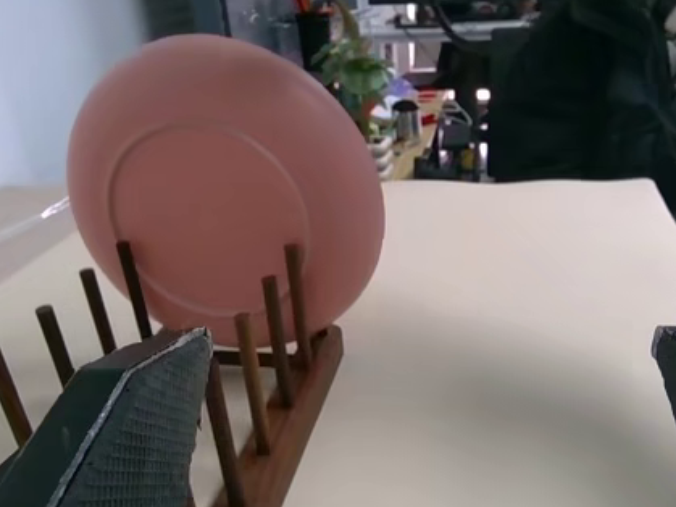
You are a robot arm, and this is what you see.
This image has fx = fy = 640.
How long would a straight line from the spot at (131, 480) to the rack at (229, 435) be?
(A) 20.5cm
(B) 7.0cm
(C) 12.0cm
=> A
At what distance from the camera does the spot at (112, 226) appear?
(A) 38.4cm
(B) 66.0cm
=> A
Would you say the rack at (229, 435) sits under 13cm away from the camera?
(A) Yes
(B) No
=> B
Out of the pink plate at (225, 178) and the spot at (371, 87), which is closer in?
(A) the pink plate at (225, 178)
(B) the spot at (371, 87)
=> A
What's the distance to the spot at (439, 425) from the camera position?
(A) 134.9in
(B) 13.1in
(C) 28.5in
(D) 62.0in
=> B
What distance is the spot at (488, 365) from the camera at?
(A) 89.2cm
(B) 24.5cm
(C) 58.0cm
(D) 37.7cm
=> D
